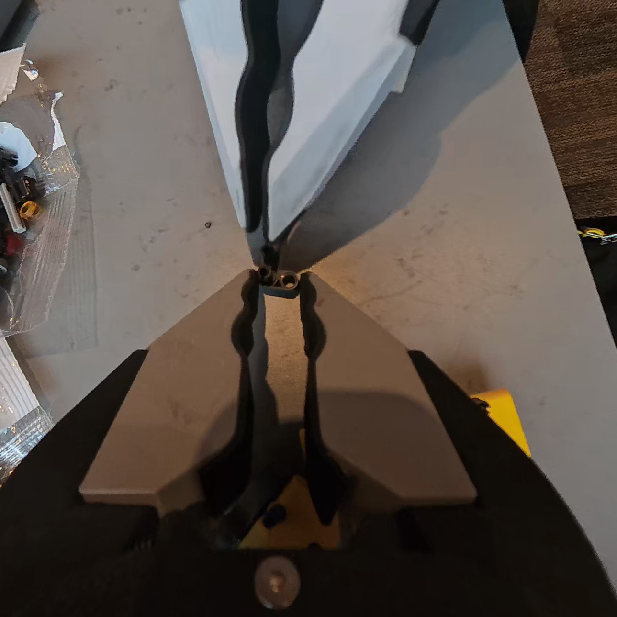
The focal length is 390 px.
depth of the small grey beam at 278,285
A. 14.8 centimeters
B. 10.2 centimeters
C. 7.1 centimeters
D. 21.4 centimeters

A.

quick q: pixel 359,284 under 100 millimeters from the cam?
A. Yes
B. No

B.

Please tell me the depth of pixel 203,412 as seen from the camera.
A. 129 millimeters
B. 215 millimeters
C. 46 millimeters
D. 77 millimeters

D.

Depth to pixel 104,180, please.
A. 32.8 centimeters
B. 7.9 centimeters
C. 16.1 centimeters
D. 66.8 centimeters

C.

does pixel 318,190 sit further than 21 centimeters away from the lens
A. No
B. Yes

A.

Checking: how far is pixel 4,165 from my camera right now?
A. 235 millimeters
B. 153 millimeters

B.

